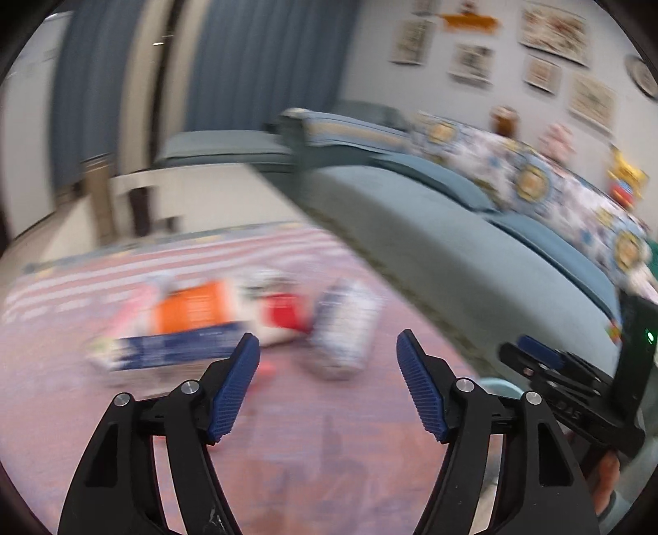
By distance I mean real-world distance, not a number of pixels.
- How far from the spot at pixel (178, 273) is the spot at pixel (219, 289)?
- 16.5 cm or so.
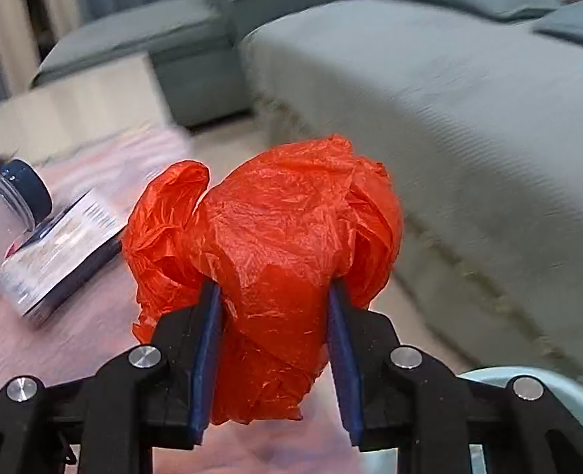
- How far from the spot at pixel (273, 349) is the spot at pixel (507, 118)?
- 46.3 cm or so.
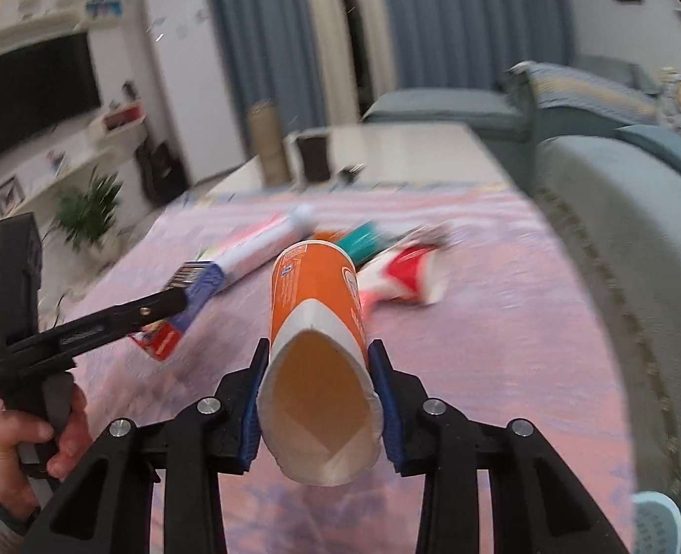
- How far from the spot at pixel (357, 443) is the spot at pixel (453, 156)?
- 73.3 cm or so.
